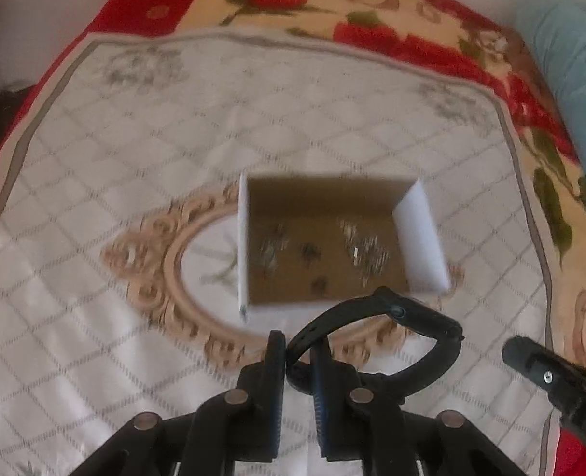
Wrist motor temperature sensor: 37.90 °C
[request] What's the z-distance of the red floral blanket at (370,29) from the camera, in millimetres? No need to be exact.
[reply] 503 millimeters
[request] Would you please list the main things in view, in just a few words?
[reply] Patterned fabric, brown-and-white box, black loop, black gripper
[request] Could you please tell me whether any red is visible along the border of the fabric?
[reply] Yes, there is red along the border of the fabric.
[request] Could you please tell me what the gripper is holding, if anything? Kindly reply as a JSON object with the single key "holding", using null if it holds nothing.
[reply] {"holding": "black ring-shaped object"}
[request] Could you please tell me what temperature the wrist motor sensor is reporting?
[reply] The wrist motor temperature sensor is reporting 37.90 °C.
